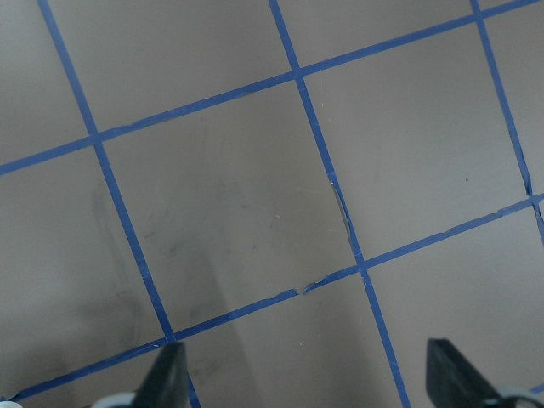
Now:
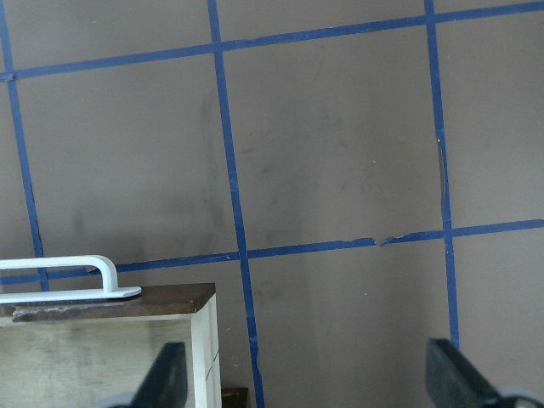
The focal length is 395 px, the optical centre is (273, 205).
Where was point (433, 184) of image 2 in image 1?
[338, 224]
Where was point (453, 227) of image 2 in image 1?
[365, 259]
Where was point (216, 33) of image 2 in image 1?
[91, 126]
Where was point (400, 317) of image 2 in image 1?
[339, 357]
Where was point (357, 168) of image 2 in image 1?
[263, 226]
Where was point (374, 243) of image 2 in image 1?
[297, 293]
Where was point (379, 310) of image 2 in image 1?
[317, 356]
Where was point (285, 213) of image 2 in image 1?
[203, 286]
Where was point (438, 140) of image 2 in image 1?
[331, 183]
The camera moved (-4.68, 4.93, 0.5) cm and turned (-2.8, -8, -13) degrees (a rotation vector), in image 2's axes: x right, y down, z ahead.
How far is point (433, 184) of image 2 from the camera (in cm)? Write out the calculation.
Same point in image 1: (338, 224)
Lens distortion: small
Without the rotation = (338, 224) rotated by (2.8, 8, 13) degrees = (392, 226)
Disparity in y = 226 − 184 = 42 px
Pixels from centre = 226 − 205 = 21 px
Depth = (focal length × move down − pixels from centre × move ahead) ÷ disparity = (395 × 4.93 − 21 × 0.5) ÷ 42 = (1947.35 − 10.5) ÷ 42 = 1936.85 ÷ 42 = 46.1 cm
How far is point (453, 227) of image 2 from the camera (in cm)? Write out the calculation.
Same point in image 1: (365, 259)
Lens distortion: small
Without the rotation = (365, 259) rotated by (2.8, 8, 13) degrees = (411, 268)
Disparity in x = 411 − 453 = -42 px
Pixels from centre = 411 − 273 = 138 px
Depth = (focal length × move right − pixels from centre × move ahead) ÷ disparity = (395 × (-4.68) − 138 × 0.5) ÷ (-42) = (-1848.6 − 69) ÷ (-42) = -1917.6 ÷ (-42) = 45.7 cm
